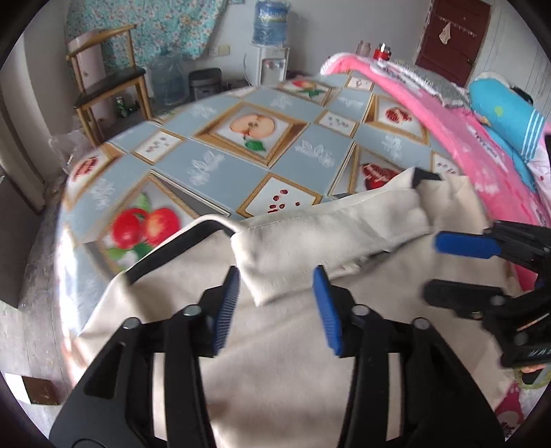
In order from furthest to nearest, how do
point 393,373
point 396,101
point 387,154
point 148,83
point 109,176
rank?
point 148,83
point 396,101
point 387,154
point 109,176
point 393,373

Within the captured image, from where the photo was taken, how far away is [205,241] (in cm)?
17.9

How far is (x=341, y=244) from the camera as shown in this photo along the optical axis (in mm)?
157

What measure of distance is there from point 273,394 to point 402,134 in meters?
0.419

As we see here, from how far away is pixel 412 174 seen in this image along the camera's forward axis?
8.27 inches

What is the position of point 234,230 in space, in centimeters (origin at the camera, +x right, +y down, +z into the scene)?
(-3.3, 0.9, 16.2)

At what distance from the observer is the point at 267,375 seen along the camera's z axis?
0.389 ft

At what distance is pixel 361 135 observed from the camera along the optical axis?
317 mm

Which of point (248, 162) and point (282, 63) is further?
point (282, 63)

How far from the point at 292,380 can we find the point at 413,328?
104 mm

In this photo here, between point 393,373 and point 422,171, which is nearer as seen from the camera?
point 393,373

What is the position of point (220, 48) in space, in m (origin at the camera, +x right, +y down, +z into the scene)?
(-0.442, -1.356, 1.227)

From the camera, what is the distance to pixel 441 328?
0.453 ft

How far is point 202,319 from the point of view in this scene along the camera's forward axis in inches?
2.89

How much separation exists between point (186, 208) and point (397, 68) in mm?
873

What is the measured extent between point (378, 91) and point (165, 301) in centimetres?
55.5

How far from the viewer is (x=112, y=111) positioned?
1.048m
